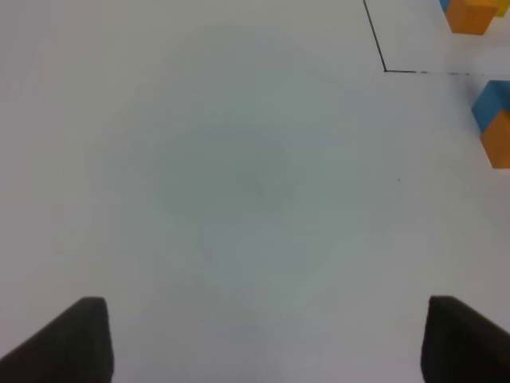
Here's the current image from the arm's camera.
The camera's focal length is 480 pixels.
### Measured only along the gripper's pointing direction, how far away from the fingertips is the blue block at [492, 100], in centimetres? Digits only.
37.0

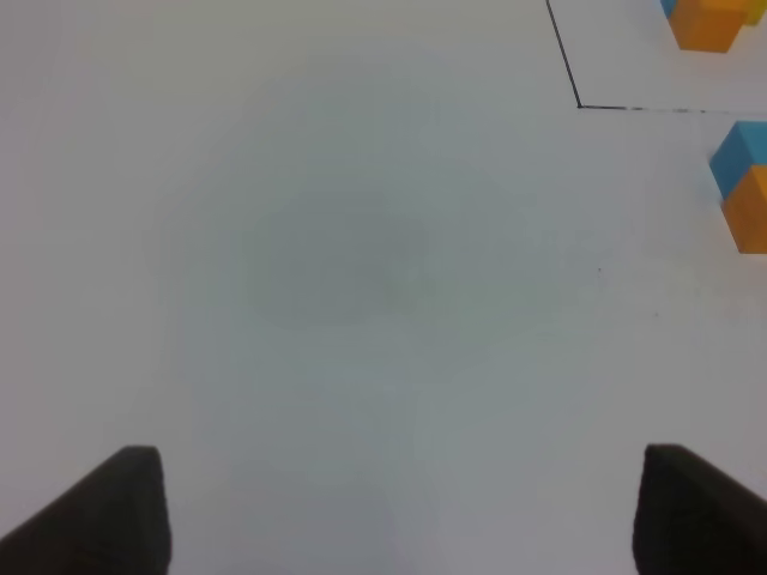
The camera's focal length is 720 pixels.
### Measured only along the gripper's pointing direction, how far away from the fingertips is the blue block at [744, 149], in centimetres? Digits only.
36.8

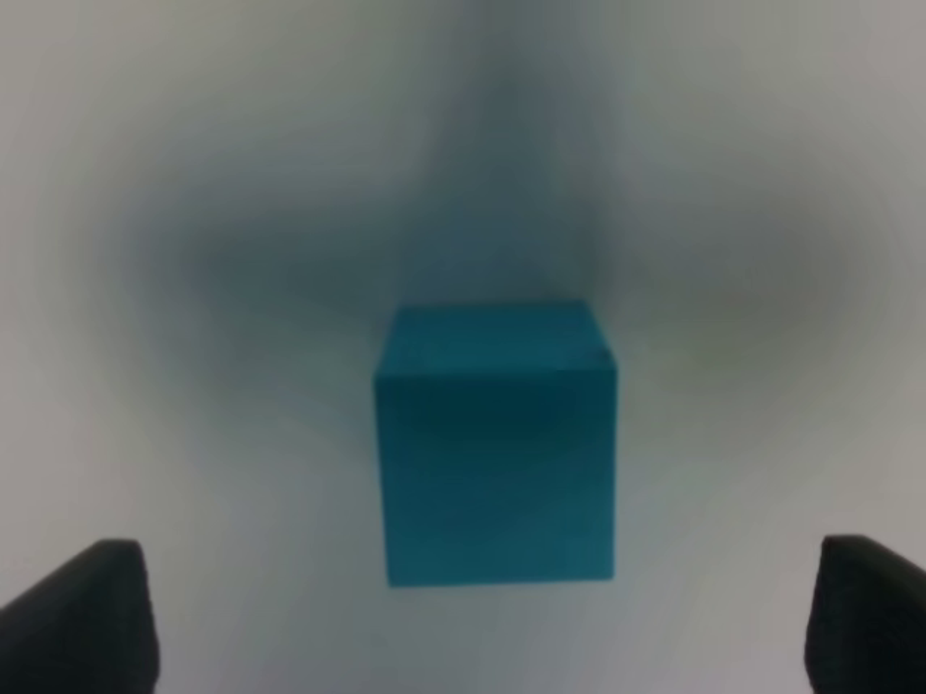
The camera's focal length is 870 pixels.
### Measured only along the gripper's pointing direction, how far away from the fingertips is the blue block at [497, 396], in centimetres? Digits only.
2.8

